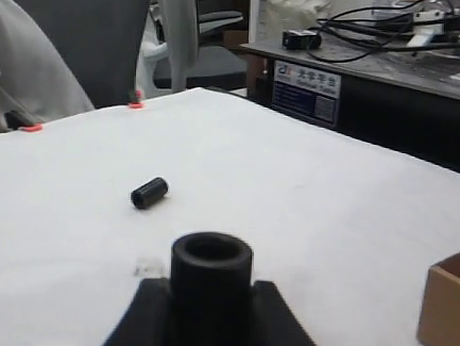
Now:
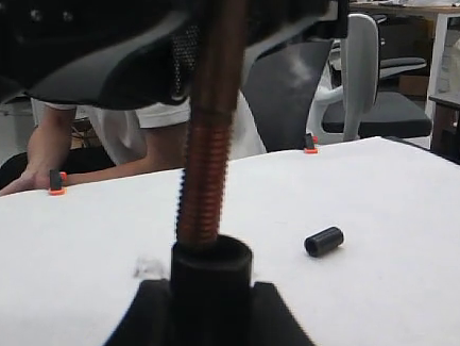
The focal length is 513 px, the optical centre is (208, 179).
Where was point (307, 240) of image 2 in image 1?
[133, 193]
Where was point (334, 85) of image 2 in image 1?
[160, 41]
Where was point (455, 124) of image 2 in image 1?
[265, 71]
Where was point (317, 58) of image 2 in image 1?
[135, 11]
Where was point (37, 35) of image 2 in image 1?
moved
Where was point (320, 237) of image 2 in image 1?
[145, 189]
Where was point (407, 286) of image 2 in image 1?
[227, 224]
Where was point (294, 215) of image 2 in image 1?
[121, 171]
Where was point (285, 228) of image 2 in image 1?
[111, 185]
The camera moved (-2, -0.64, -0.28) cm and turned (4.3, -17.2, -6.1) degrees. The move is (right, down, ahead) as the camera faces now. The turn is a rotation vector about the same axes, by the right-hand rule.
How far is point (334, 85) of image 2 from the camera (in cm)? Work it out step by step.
Match in image 1: (160, 41)
Lens distortion: small
Corrected for the turn = (160, 41) rotated by (-4.3, 17.2, 6.1) degrees = (328, 83)
Parallax in x = 328 − 334 = -6 px, too small to triangulate
Depth by eye ≈ 192.1 cm
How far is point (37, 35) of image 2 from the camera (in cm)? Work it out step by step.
Match in image 1: it moved, so can't triangulate
Depth by eye ≈ 12.6 cm
